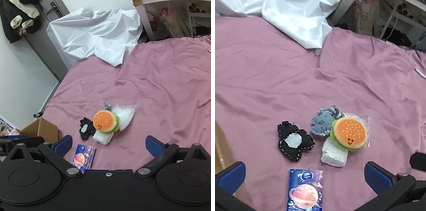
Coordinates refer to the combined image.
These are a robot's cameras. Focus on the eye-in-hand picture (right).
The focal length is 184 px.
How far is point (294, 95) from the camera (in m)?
0.38
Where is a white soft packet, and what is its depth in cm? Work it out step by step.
Location: (335, 155)
Endpoints: (322, 147), (347, 157)
Size in pixels = √((347 − 322)² + (157 − 147)²) = 27 px
Physical size ≈ 4.4 cm
Distance from the camera = focal length × physical size ÷ size in pixels = 184 × 4.4 ÷ 27 = 30.0 cm
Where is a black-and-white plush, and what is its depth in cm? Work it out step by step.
Location: (294, 143)
Endpoints: (277, 125), (302, 150)
Size in pixels = √((302 − 277)² + (150 − 125)²) = 35 px
Physical size ≈ 6.0 cm
Distance from the camera = focal length × physical size ÷ size in pixels = 184 × 6.0 ÷ 35 = 31.5 cm
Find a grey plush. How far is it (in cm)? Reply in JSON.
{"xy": [323, 121], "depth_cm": 32.2}
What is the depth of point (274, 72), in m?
0.41
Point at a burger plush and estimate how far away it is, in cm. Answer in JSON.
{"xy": [349, 133], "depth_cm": 27.6}
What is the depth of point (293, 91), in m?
0.38
